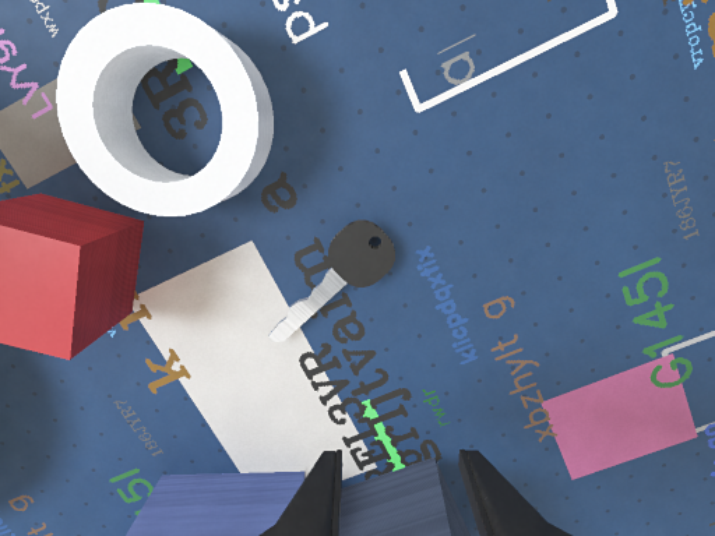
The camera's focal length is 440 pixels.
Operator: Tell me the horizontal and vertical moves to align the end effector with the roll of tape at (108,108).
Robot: Left 75mm, up 82mm.
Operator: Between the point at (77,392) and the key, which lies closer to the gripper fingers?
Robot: The key.
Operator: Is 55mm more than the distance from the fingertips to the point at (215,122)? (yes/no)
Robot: No.
